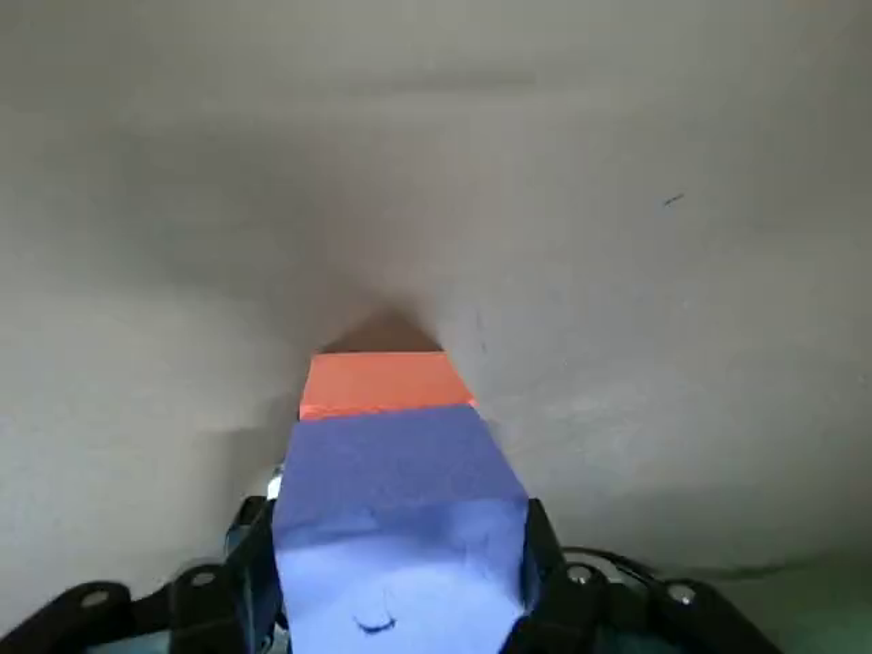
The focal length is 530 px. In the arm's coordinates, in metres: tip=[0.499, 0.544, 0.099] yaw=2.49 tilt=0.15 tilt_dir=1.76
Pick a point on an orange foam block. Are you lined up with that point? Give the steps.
Orange foam block: pixel (349, 382)
Going straight down, the gripper lands at: (408, 514)
Offset right in the picture ≈ -0.019 m
Offset up in the picture ≈ 0.026 m
Picture right, in the arm's axes = (cos(yaw), sin(yaw)) = (cos(2.49), sin(2.49)) = (-0.795, 0.606)
Picture up, in the arm's axes = (-sin(yaw), cos(yaw)) = (-0.606, -0.795)
Move = offset right × picture right + offset up × picture up = -0.019 × (-0.795, 0.606) + 0.026 × (-0.606, -0.795) = (-0.001, -0.032) m
New position = tip + move = (0.499, 0.544) + (-0.001, -0.032) = (0.498, 0.512) m
Length of the move = √((-0.001)² + (-0.032)²) = 0.032 m
Lined up (within 0.02 m)? 0.032 ≥ 0.02, so no
